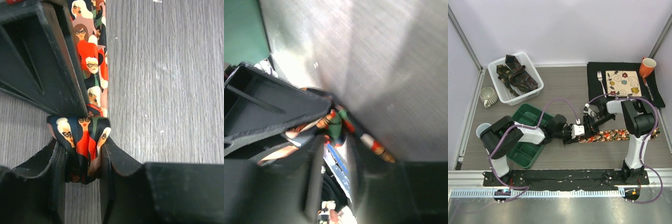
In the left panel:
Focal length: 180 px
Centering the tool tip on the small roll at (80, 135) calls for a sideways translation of 0.1 cm to the left.
